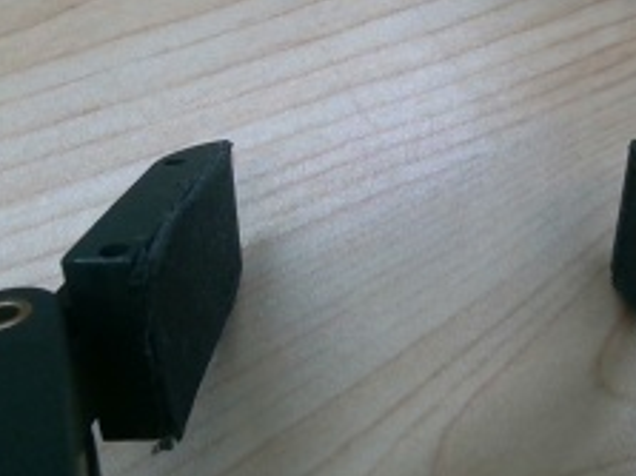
| farther object (the spot at 67,55 | the spot at 606,178) | the spot at 67,55 |
| estimated depth of the spot at 260,303 | 4.1 inches |
| camera depth of the spot at 41,218 | 4.5 inches |
| the spot at 417,86 depth (from camera) | 4.6 inches |
| Euclidean the spot at 606,178–the spot at 41,218 | 4.0 inches |
| sensor-to-spot at 477,332 distance | 3.9 inches |
| straight-line distance the spot at 392,146 to the spot at 67,55 | 2.7 inches |
| depth to the spot at 392,146 | 4.5 inches |
